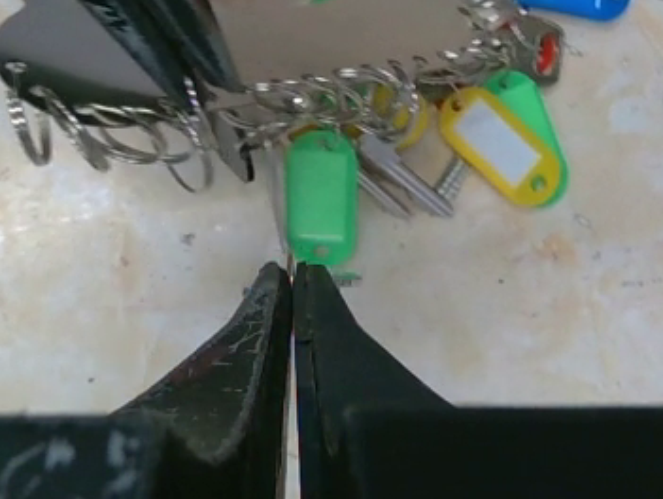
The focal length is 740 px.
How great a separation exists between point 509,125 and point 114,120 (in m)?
0.146

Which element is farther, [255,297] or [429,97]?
[429,97]

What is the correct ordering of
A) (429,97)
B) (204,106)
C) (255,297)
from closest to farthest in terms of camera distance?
(255,297)
(204,106)
(429,97)

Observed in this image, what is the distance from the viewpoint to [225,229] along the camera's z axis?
0.243 meters

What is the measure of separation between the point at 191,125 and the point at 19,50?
39 mm

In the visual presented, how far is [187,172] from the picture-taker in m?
0.241

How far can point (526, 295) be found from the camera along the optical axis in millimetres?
258

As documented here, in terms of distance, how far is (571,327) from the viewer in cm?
26.0

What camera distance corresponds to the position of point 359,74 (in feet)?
0.626

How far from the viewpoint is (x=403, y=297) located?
0.252 m

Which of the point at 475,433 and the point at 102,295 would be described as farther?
the point at 102,295

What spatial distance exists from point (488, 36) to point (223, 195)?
0.098 meters

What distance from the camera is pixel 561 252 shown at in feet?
0.852

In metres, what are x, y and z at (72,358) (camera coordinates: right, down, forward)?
(-0.082, 0.034, 0.237)

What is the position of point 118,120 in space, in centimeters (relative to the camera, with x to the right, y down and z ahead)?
(-4.4, -2.7, 15.2)

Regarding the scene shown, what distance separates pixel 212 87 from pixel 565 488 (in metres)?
0.132

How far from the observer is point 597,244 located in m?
0.262

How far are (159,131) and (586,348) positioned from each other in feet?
0.549

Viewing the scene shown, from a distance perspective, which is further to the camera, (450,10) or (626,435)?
(450,10)

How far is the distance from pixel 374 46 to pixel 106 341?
125mm

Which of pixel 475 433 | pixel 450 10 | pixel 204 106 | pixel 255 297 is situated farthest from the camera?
pixel 450 10

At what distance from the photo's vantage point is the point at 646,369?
10.42 inches

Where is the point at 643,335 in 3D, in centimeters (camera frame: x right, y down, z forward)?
(10.9, 3.0, 26.4)
